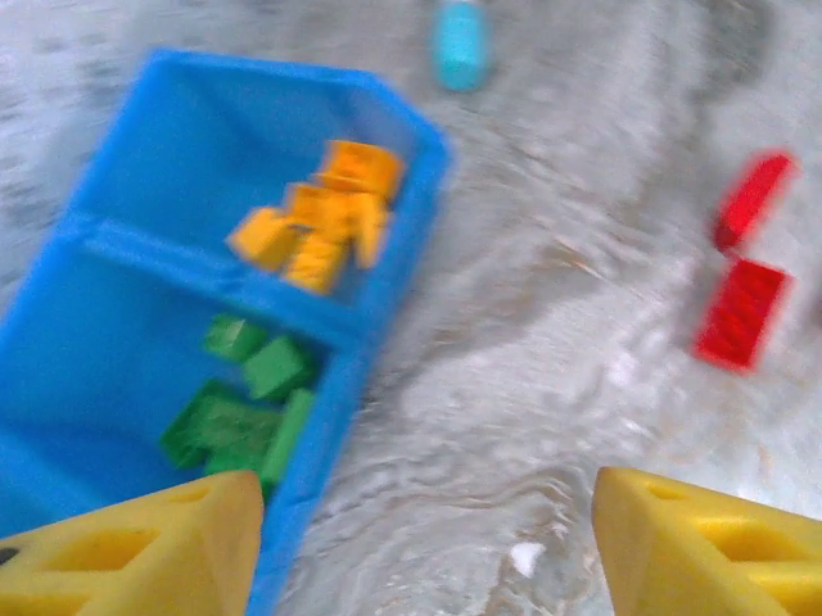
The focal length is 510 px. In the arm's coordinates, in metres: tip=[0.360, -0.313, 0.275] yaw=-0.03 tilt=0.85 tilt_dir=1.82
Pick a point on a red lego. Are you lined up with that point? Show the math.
Red lego: at (743, 307)
Going straight down, the gripper lands at: (546, 496)
Gap right in the image ≈ 0.125 m
Gap up in the image ≈ 0.104 m
Image right, in the arm's axes = (cos(yaw), sin(yaw)) = (cos(-0.03), sin(-0.03)) = (1.000, -0.030)
Image up, in the arm's axes = (-sin(yaw), cos(yaw)) = (0.030, 1.000)
Move = gap right × image right + gap up × image up = 0.125 × (1.000, -0.030) + 0.104 × (0.030, 1.000) = (0.128, 0.100) m
New position = tip + move = (0.360, -0.313) + (0.128, 0.100) = (0.488, -0.213) m
Length of the move = √(0.128² + 0.100²) = 0.162 m
Lined up (within 0.02 m)? 0.162 ≥ 0.02, so no
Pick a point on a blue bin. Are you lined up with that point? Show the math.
Blue bin: at (104, 359)
Going straight down, the gripper lands at: (546, 496)
Gap right in the image ≈ -0.336 m
Gap up in the image ≈ 0.104 m
Image right, in the arm's axes = (cos(yaw), sin(yaw)) = (cos(-0.03), sin(-0.03)) = (1.000, -0.030)
Image up, in the arm's axes = (-sin(yaw), cos(yaw)) = (0.030, 1.000)
Move = gap right × image right + gap up × image up = -0.336 × (1.000, -0.030) + 0.104 × (0.030, 1.000) = (-0.333, 0.114) m
New position = tip + move = (0.360, -0.313) + (-0.333, 0.114) = (0.027, -0.199) m
Length of the move = √((-0.333)² + 0.114²) = 0.352 m
Lined up (within 0.02 m)? 0.352 ≥ 0.02, so no
